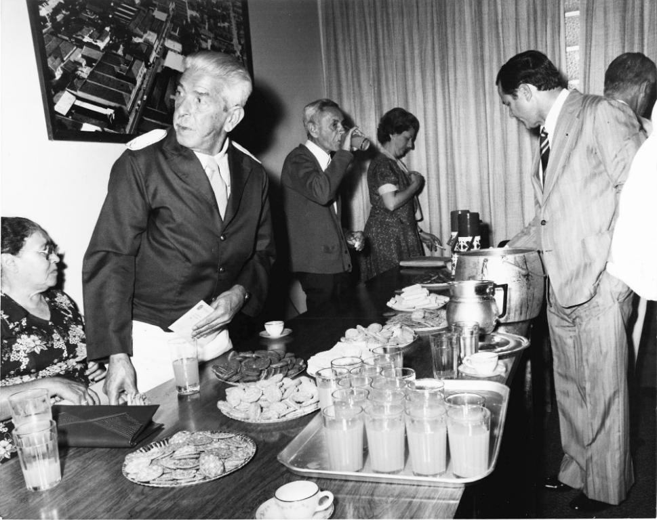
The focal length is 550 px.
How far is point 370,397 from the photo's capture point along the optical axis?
1094 mm

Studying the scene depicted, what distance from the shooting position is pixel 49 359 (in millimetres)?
2170

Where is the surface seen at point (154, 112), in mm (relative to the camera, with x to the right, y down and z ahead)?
(-982, -835, 3119)

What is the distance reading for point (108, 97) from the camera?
9.05 feet

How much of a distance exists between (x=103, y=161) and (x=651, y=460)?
3060mm

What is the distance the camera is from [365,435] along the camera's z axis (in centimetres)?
111

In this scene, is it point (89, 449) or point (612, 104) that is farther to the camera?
point (612, 104)

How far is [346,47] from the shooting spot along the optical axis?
5473 millimetres

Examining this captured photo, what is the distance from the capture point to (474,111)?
200 inches

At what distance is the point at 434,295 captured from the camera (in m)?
2.46

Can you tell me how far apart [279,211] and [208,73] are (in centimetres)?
274

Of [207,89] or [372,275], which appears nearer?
[207,89]

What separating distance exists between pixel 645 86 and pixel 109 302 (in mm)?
3025

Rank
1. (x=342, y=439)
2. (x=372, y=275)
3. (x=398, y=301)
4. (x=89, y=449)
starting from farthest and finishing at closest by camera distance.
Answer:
(x=372, y=275)
(x=398, y=301)
(x=89, y=449)
(x=342, y=439)

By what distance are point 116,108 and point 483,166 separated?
3.41 meters

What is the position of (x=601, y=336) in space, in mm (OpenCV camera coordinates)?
(1042, 292, 2117)

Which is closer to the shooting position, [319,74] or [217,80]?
[217,80]

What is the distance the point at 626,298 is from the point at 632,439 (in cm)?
85

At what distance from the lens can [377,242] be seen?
4168mm

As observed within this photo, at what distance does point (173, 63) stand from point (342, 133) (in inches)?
42.9

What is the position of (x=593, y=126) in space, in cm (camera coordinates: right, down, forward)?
(102, -52, 213)

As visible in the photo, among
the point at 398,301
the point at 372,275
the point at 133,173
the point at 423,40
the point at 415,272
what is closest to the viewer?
the point at 133,173

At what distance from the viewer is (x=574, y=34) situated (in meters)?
4.72
